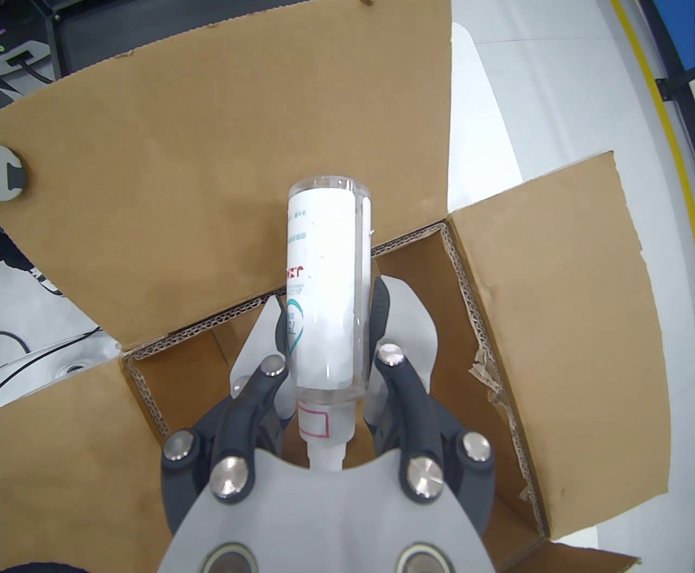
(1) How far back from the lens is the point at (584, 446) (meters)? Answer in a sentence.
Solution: The distance between the lens and the point at (584, 446) is 0.199 m.
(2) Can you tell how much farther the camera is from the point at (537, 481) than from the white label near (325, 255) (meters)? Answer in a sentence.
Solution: The point at (537, 481) sits deeper in the scene than the white label near (325, 255), by 0.103 m.
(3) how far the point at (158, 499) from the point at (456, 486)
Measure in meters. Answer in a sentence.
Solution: The vector from the point at (158, 499) to the point at (456, 486) has a length of 0.183 m.
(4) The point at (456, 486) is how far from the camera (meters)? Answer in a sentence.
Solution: Seen from the camera, the point at (456, 486) lies at a depth of 0.061 m.
